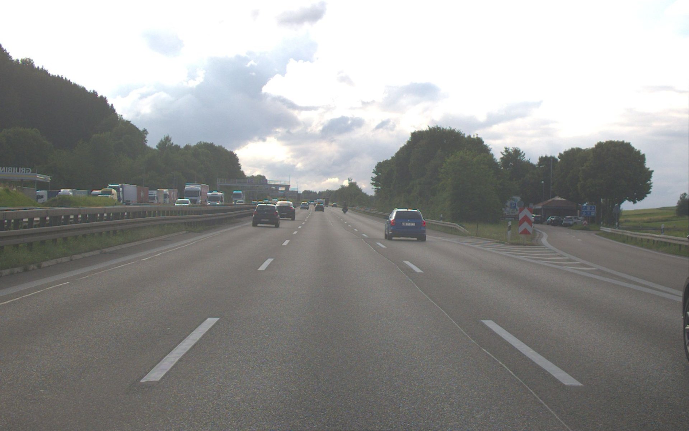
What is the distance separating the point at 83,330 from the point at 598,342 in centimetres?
601

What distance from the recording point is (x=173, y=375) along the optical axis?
10864 millimetres

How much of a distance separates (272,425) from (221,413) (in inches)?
25.1

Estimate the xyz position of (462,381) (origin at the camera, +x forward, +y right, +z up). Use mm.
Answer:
(10648, 1038, -1469)

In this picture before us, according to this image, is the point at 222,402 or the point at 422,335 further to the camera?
the point at 422,335

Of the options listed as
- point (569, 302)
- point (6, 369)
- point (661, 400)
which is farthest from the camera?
point (569, 302)

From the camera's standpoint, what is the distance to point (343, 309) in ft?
58.5

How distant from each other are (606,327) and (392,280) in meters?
9.00

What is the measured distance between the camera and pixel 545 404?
9505mm

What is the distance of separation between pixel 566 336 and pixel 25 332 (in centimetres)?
633

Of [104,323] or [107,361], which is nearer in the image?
[107,361]

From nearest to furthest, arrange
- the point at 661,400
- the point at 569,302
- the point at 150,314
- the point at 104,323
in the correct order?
the point at 661,400, the point at 104,323, the point at 150,314, the point at 569,302

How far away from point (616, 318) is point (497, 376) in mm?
6610

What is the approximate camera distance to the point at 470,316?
1695cm

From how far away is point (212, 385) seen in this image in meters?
10.3

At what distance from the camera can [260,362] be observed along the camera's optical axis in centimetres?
1184

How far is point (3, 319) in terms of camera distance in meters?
15.6

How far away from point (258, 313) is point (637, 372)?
6.87 metres

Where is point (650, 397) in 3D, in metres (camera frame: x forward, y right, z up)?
(9.90, 2.48, -1.49)

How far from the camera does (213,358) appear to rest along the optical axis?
1200 cm

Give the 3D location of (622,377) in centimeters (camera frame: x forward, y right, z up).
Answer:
(1094, 249, -147)

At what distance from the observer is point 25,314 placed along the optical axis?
16.4 m

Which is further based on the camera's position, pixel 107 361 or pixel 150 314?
pixel 150 314
